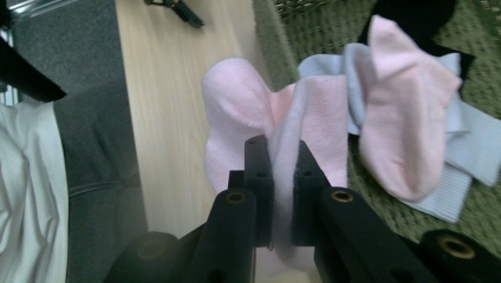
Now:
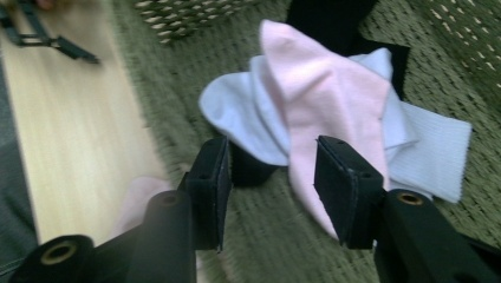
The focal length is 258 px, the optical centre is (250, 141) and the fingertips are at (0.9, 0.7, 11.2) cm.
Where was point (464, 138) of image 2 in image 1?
out of view
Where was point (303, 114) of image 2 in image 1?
[383, 94]
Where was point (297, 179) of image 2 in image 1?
[365, 146]
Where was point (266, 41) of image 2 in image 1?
[374, 32]
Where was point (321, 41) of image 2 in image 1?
[414, 39]
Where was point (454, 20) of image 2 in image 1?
out of view
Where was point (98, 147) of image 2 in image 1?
[193, 97]
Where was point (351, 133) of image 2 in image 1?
[423, 113]
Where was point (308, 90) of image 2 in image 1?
[395, 75]
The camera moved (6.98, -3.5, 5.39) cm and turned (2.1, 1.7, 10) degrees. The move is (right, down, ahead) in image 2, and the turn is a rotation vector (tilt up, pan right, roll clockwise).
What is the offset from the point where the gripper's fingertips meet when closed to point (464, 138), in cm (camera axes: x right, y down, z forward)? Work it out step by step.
Same point in image 1: out of view, so can't triangulate
Depth by eye: about 20.6 cm
Right of the camera: about 17.4 cm
Down from the camera: about -0.2 cm
Offset = (right, down, depth) - fingertips = (17.4, -0.2, 20.6) - (0.9, 0.7, 11.2) = (16.5, -0.9, 9.4) cm
If I closed now, would that point be between the fingertips? no
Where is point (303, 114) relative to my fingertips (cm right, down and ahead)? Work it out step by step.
Same point in image 1: (383, 94)
Lens distortion: small
Without the rotation = (383, 94) rotated by (-2.1, -1.7, -10) degrees = (363, 83)
Disparity in x = 363 - 303 = 60 px
Pixels from centre = 363 - 250 = 113 px
Depth = (focal length * move right - pixels from centre * move ahead) / disparity = (258 * 6.98 - 113 * 5.39) / 60 = (1800.84 - 609.07) / 60 = 1191.77 / 60 = 19.9 cm
Right of the camera = (x - centre x) * depth / focal length = (303 - 250) * 19.9 / 258 = 4.1 cm
Down from the camera = (y - centre y) * depth / focal length = (114 - 141) * 19.9 / 258 = -2.1 cm
Offset = (right, down, depth) - fingertips = (4.1, -2.1, 19.9) - (0.9, 0.7, 11.2) = (3.2, -2.8, 8.7) cm
If I closed now, would that point be between the fingertips? no
